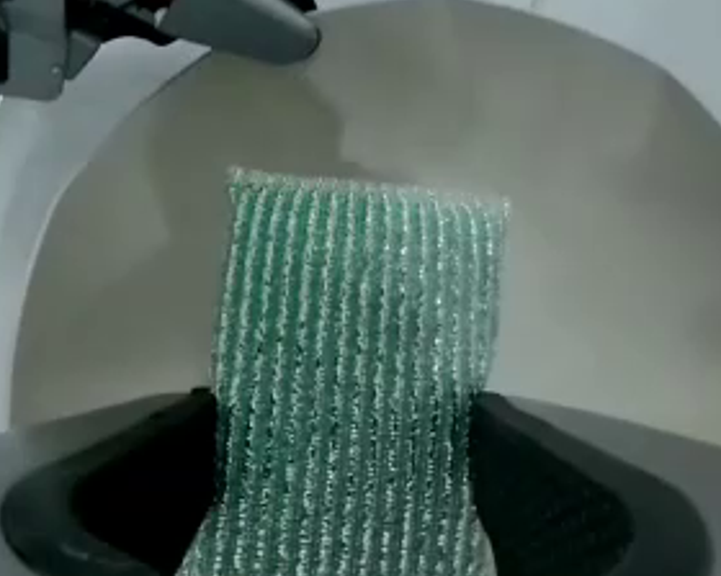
Q: How far would I have to move to get from the spot at x=238, y=320 to the spot at x=173, y=1 in a straight line? In centimetres, please. A rough figure will do. Leave out the unit.
A: 12
Q: The spot at x=531, y=122 or the spot at x=444, y=207: which one is nearer the camera?
A: spot at x=444, y=207
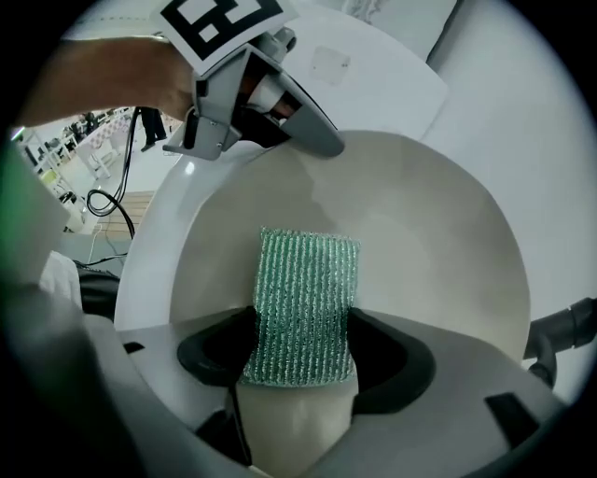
Q: How far would I have to move to get from the spot at x=361, y=319 to the spot at x=277, y=336 in a straight line? In centimetres, please. A rough figure will do. Leave out the unit.
A: 5
Q: The spot at x=326, y=146 or the spot at x=331, y=343: which one is nearer the camera?
A: spot at x=331, y=343
